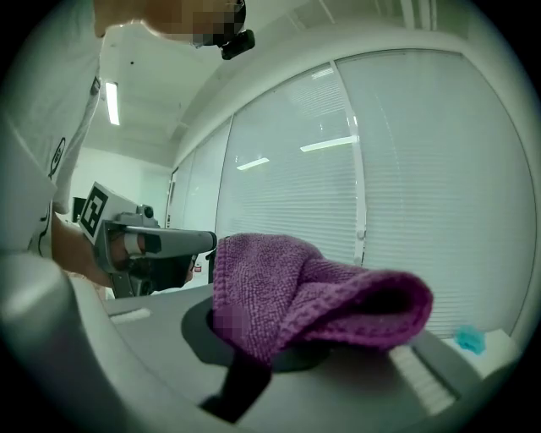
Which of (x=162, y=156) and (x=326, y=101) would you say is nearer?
(x=326, y=101)

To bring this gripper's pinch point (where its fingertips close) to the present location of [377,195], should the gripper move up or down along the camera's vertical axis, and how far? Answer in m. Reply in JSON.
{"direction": "up", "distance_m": 0.127}

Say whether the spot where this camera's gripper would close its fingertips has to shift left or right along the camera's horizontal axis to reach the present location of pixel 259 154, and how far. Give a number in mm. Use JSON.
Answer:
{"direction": "left", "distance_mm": 65}

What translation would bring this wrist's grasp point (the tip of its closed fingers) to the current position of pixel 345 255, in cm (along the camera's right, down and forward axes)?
(34.7, 13.7, 39.7)

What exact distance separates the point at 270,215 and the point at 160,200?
3820mm

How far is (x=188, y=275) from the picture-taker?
0.159 meters

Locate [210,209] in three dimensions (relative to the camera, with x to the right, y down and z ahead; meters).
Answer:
(-0.639, -0.045, 1.314)

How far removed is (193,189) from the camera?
5.938 feet

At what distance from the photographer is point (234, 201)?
1.044 metres

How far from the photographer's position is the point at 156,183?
2.848 meters

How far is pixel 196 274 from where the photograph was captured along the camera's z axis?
0.947 meters

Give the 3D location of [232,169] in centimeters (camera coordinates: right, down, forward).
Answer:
(-35.1, -41.3, 113.2)

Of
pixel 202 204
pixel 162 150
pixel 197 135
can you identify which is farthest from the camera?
pixel 162 150

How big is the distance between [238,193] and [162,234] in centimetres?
94.3

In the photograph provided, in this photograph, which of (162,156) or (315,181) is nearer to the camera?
(315,181)

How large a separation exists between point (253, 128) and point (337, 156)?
2.688 ft

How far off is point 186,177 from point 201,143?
73.8cm

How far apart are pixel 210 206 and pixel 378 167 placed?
4.772 feet

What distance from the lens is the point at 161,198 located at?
117.76 inches

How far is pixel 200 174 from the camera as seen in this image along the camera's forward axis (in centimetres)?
167.4

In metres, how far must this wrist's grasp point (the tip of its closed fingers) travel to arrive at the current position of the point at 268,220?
0.690

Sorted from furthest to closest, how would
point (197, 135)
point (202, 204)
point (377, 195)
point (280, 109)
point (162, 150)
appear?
point (162, 150) > point (197, 135) > point (202, 204) > point (280, 109) > point (377, 195)

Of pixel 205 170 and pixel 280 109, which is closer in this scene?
pixel 280 109

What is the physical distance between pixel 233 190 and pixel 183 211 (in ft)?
5.186

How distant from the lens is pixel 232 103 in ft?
4.473

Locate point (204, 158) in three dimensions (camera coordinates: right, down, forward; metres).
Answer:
(-0.943, -0.804, 1.659)

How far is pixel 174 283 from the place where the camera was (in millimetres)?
145
